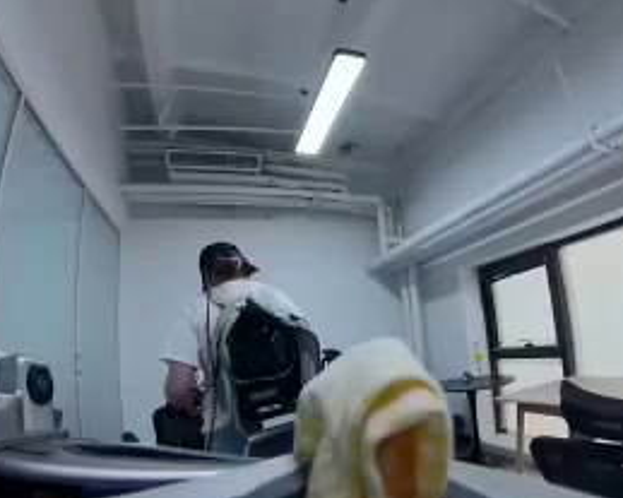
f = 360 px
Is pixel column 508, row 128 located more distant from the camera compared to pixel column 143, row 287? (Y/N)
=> N.
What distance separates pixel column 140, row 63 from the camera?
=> 305 centimeters.
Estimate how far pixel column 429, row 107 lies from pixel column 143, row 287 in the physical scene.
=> Looks like 353 centimeters.
